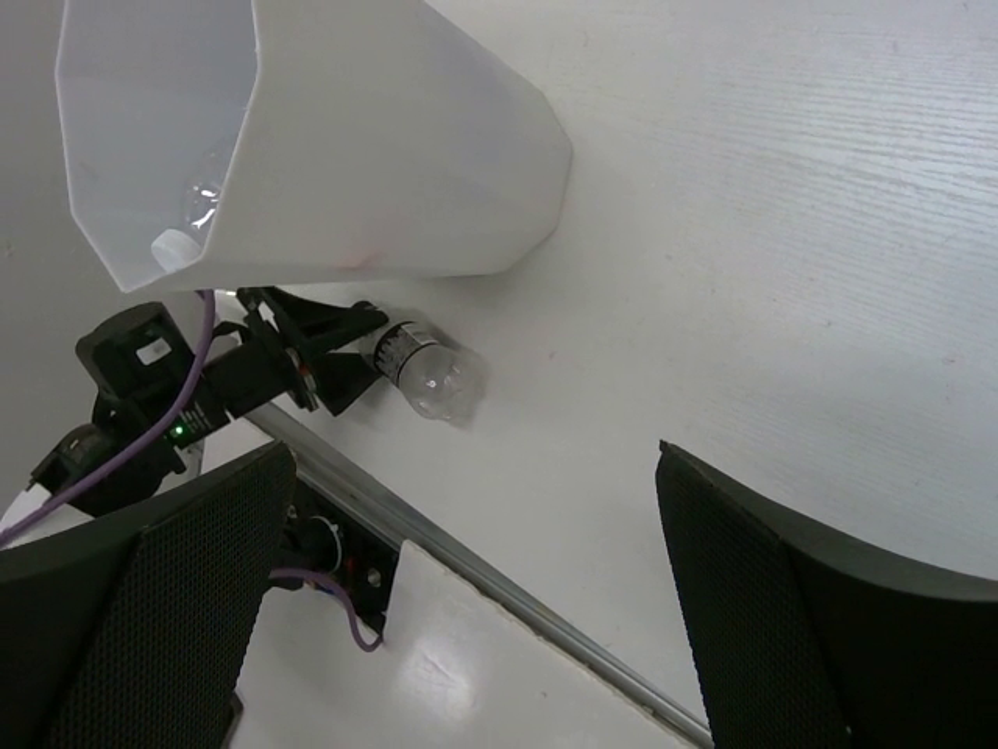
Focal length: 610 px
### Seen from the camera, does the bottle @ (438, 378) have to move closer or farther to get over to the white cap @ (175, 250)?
closer

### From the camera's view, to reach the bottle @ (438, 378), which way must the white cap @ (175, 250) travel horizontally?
right

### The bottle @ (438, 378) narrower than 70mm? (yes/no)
Yes

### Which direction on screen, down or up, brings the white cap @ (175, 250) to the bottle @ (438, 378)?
down

